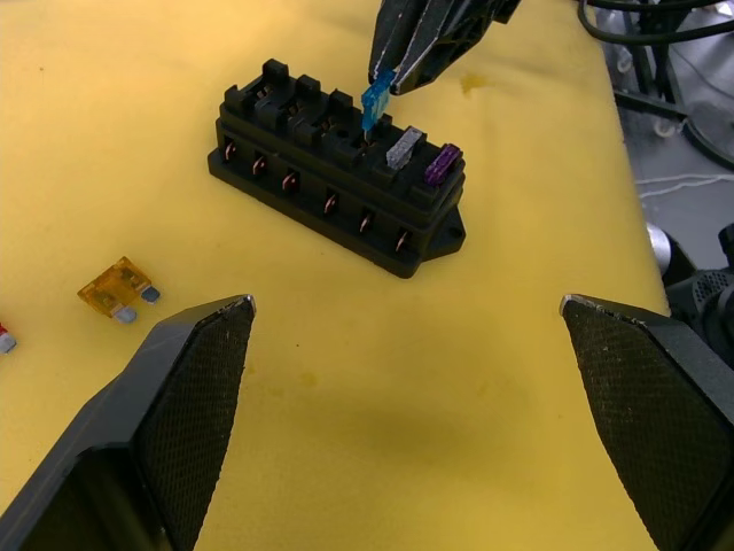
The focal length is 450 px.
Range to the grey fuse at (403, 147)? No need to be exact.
159 mm
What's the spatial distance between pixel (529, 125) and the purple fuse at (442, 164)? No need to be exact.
112 mm
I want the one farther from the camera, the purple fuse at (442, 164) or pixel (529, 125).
Pixel (529, 125)
